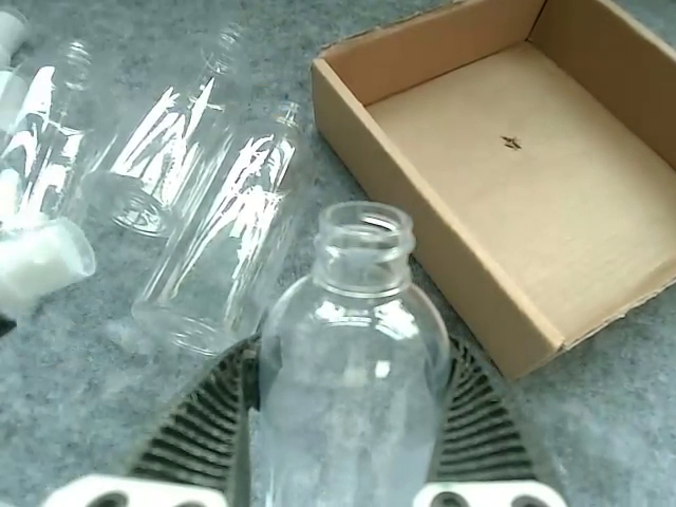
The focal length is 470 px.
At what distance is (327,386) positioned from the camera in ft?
0.347

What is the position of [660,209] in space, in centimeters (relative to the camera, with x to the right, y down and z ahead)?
(14.9, -2.1, 23.0)

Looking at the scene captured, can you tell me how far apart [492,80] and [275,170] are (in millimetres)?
133

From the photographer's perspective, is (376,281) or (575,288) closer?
(376,281)

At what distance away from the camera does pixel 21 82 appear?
231mm

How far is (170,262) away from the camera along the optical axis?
0.201 meters

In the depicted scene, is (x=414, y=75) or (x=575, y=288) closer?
(x=575, y=288)

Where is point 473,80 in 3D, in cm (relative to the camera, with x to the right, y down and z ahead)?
(6.8, -9.6, 26.4)

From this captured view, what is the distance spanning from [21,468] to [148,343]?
5.6cm

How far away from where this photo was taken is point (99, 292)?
0.193 m

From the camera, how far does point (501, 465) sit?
83 millimetres

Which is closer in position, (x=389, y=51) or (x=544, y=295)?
(x=544, y=295)

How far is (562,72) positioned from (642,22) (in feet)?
0.277

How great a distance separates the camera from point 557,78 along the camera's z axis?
0.269m

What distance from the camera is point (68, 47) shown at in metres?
0.256

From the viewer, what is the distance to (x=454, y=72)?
0.267 meters

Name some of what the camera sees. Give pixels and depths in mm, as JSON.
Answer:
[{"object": "open-necked bottle", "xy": [354, 402], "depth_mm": 106}]

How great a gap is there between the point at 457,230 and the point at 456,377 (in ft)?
0.242
